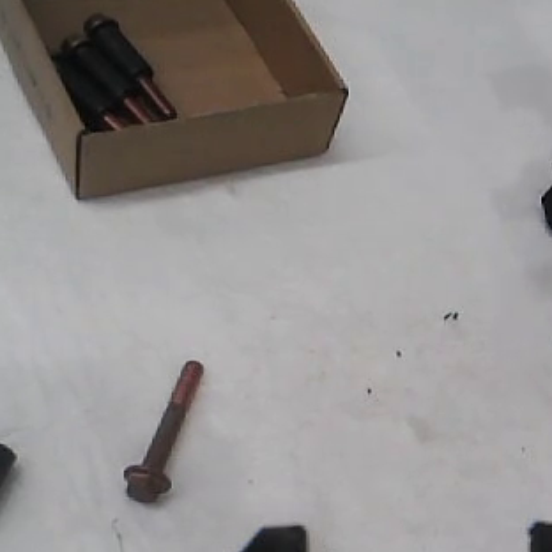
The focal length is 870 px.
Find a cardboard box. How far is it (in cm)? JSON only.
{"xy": [255, 89], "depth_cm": 53.4}
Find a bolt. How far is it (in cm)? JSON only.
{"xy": [149, 482], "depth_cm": 37.8}
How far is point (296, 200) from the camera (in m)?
0.505
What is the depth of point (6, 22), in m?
0.465
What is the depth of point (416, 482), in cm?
43.7
